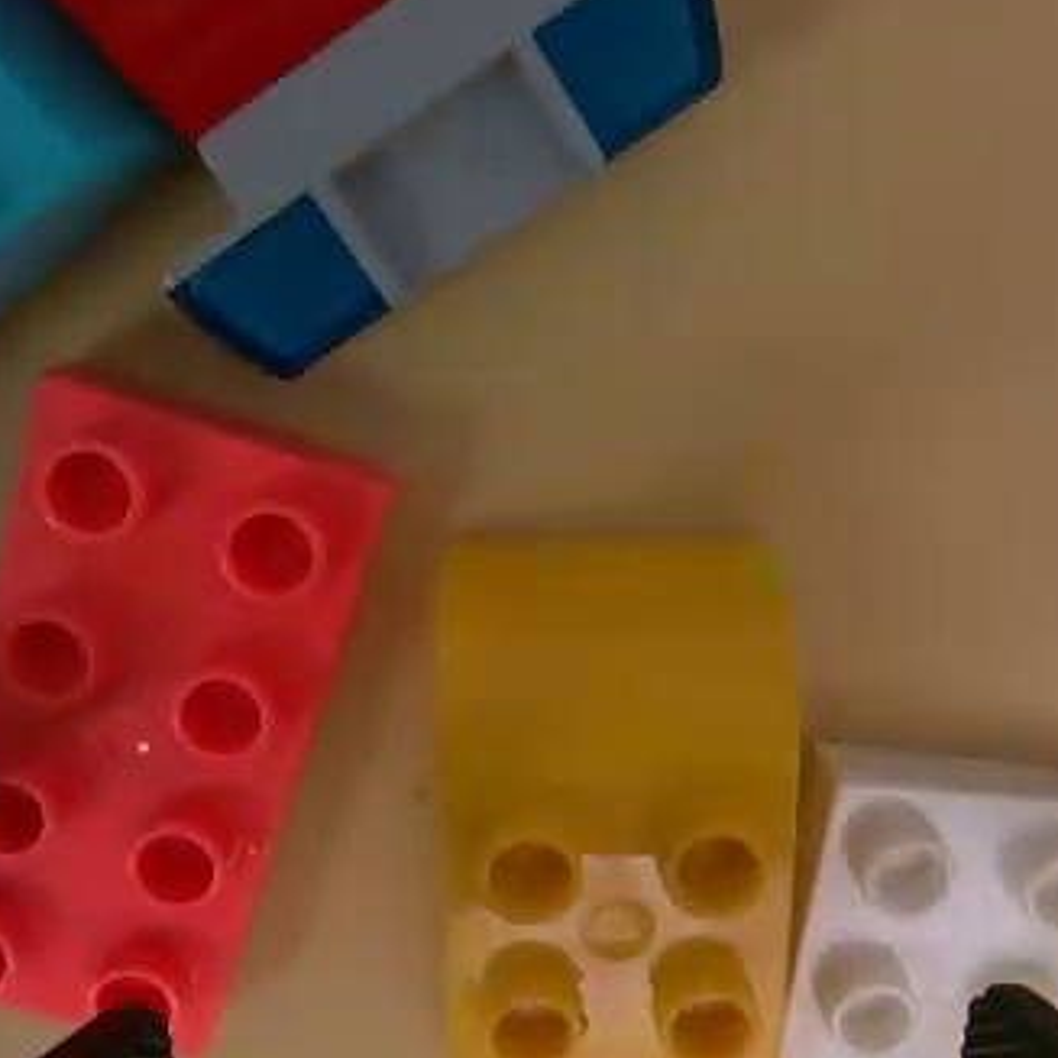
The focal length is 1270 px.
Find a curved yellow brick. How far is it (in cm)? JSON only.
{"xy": [619, 823], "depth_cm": 11.3}
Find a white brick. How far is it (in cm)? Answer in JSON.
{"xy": [910, 1017], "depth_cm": 12.9}
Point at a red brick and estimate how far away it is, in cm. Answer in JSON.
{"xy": [150, 690], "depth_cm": 11.8}
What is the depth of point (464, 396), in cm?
12.3
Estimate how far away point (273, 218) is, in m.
0.102
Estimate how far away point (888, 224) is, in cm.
11.9
